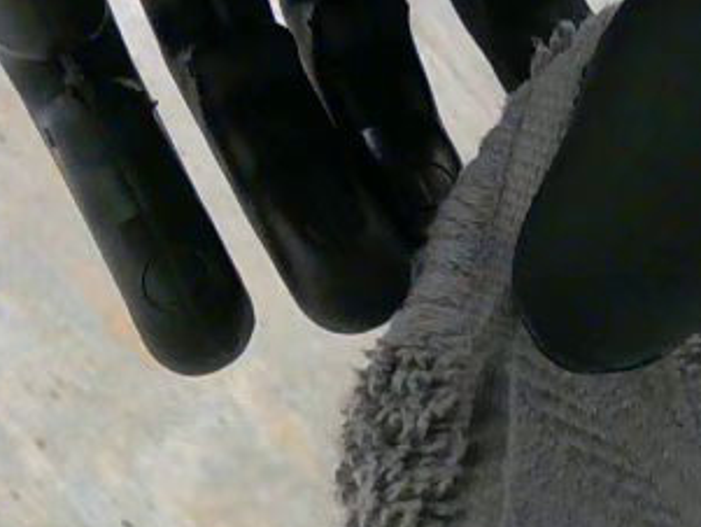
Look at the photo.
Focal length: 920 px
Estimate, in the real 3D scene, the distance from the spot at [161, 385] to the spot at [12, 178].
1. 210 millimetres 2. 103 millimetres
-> 1
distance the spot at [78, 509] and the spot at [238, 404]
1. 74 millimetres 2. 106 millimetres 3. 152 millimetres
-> 3
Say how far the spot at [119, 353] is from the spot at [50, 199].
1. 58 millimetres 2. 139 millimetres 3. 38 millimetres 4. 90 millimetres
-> 2
